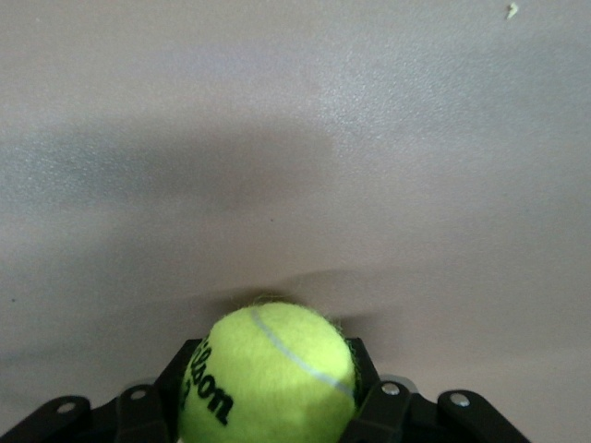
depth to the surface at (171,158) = 0.14 m
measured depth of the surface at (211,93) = 0.14 m
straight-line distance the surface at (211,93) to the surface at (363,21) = 0.06 m
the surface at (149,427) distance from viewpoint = 0.09 m
